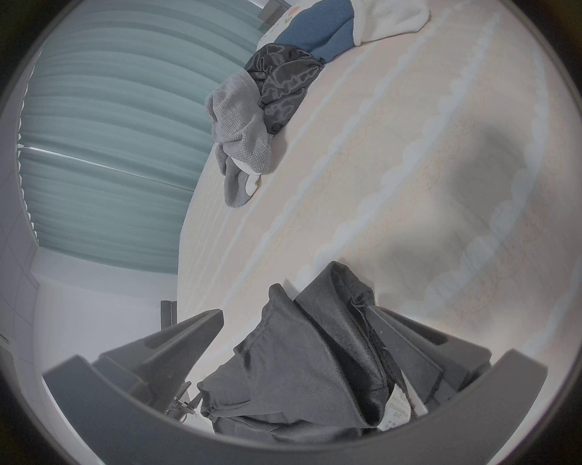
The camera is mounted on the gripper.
Quick one: depth of point (170, 197)?
Answer:
54.7 inches
Given point (406, 318) and point (231, 292), return the one closer to the camera.
Answer:
point (406, 318)
How far is point (220, 146) from me, looking through this camera?
Answer:
11.6 inches
what depth is point (242, 167) at
Answer:
10.3 inches
distance camera point (402, 170)
Answer:
3.9 inches
Tell me the distance between the camera and point (384, 218).
Answer:
4.1 inches
Can you estimate how far point (242, 167) is from point (406, 318)?
Answer:
11.5 inches
